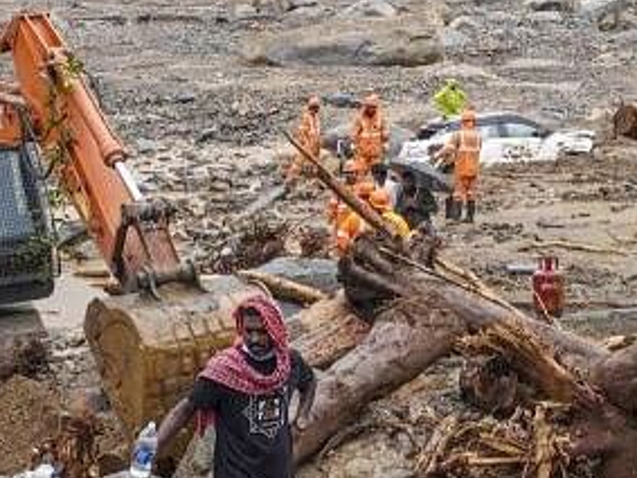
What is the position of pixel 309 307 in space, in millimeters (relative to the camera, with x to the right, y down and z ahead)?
(-60, 461, 11773)

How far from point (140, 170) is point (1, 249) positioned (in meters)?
12.5

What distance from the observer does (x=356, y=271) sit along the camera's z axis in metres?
10.7

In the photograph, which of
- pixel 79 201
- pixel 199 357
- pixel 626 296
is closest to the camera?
pixel 199 357

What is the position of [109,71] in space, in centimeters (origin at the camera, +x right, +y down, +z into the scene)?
(-466, -374, 3955)

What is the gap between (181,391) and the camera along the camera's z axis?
8.88 m

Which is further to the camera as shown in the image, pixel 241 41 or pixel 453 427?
pixel 241 41

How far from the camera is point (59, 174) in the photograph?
36.1 feet

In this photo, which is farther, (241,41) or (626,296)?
(241,41)

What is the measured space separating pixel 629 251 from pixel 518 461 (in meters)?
9.56

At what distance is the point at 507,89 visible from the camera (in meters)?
35.3

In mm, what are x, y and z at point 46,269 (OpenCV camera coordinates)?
(-1964, 221, 12769)

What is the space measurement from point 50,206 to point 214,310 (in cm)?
436

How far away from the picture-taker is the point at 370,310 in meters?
10.7

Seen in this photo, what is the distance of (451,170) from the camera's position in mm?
21749

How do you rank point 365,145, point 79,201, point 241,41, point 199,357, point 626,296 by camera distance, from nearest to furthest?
1. point 199,357
2. point 79,201
3. point 626,296
4. point 365,145
5. point 241,41

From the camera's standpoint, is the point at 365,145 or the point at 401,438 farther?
the point at 365,145

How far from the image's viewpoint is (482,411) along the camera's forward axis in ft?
30.6

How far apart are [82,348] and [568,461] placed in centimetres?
669

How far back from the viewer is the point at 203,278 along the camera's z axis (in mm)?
9522

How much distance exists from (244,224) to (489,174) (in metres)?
4.51

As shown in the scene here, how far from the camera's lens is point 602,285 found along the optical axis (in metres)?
15.8

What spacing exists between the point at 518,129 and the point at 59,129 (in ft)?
51.0
